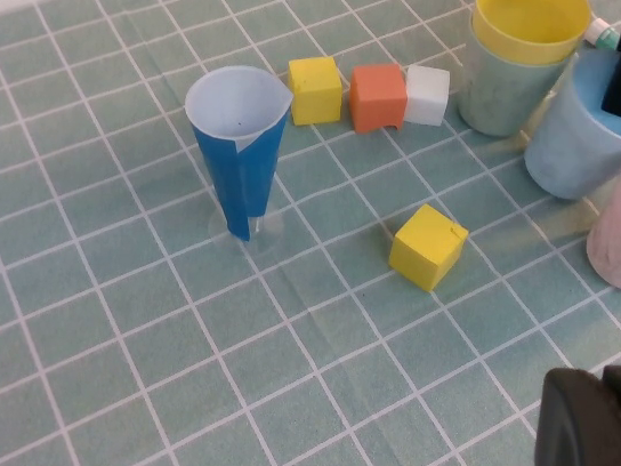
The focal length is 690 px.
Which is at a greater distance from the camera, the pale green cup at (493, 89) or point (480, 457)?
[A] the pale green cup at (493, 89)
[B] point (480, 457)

[A]

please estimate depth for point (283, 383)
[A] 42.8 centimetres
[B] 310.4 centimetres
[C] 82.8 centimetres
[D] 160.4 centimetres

[A]

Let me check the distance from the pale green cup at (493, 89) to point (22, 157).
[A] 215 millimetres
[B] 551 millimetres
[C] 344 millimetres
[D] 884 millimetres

[C]

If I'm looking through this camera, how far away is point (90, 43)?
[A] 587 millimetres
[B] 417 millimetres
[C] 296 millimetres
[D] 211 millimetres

[A]

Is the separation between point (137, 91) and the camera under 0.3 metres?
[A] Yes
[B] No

[B]

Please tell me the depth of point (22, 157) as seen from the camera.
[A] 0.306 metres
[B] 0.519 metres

[B]

